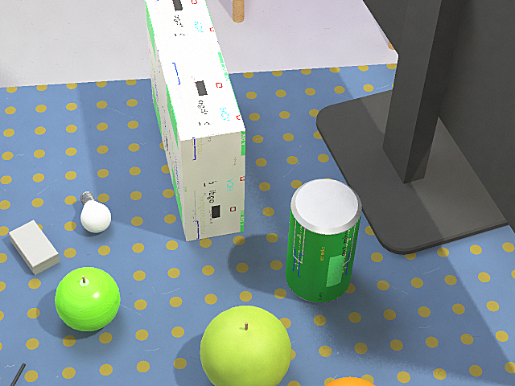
> Compute the depth of the bulb at (x=94, y=214) in camera coordinates. Give it in inches.
40.8
> What's the camera depth reading for the box at (x=196, y=117)? Give it in inches.
37.4
> Let me know the depth of pixel (x=101, y=289). Give it in inches.
37.5
> how far away is pixel (x=359, y=281) from the camera in this shot
Give it in inches.
40.5
> What's the camera's distance to the can at (x=322, y=240)? Give it in inches.
36.4
> From this vantage point, how far off is the block at (x=34, y=247)? Give it in inches.
40.4
